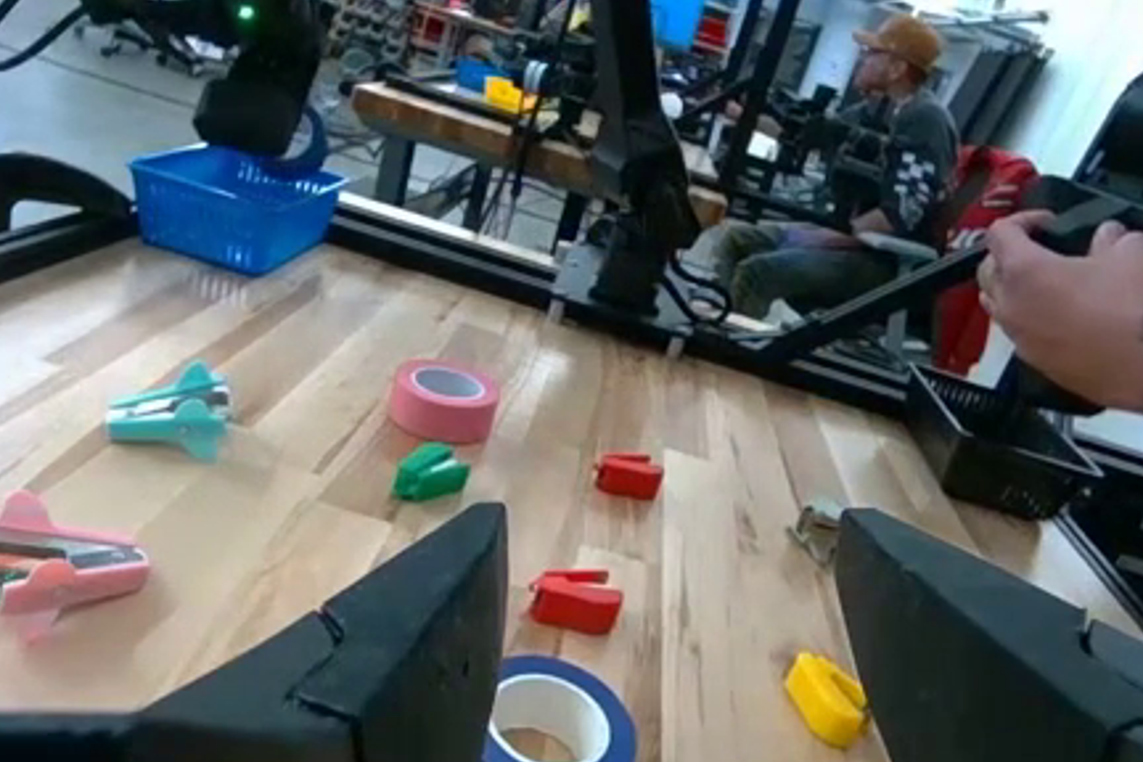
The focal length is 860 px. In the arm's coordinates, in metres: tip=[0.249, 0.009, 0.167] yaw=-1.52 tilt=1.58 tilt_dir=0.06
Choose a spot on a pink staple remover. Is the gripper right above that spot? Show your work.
Pink staple remover: pixel (56, 564)
Where the gripper would land: below the image
Error right in the image ~ -0.172 m
Error up in the image ~ 0.171 m
Image right, in the arm's axes = (cos(yaw), sin(yaw)) = (cos(-1.52), sin(-1.52)) = (0.051, -0.999)
Image up, in the arm's axes = (-sin(yaw), cos(yaw)) = (0.999, 0.051)
Move = error right * image right + error up * image up = -0.172 * (0.051, -0.999) + 0.171 * (0.999, 0.051) = (0.162, 0.181) m
Goal = tip + move = (0.249, 0.009) + (0.162, 0.181) = (0.411, 0.190) m
Length of the move = sqrt(0.162**2 + 0.181**2) = 0.243 m
Lined up (within 0.02 m)? 0.243 >= 0.02, so no
